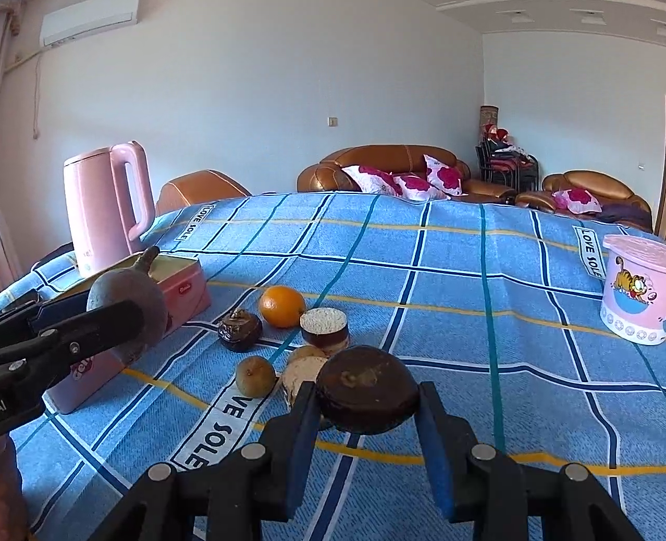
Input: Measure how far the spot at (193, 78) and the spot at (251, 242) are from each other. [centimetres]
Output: around 230.2 centimetres
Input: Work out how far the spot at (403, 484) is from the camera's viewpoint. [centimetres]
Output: around 12.3 centimetres
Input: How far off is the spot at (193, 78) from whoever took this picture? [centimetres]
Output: around 195.8 centimetres
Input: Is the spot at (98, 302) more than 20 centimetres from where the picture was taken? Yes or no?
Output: no
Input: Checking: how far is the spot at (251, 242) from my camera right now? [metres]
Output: around 0.446 metres
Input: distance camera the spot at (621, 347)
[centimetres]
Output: around 18.9 centimetres
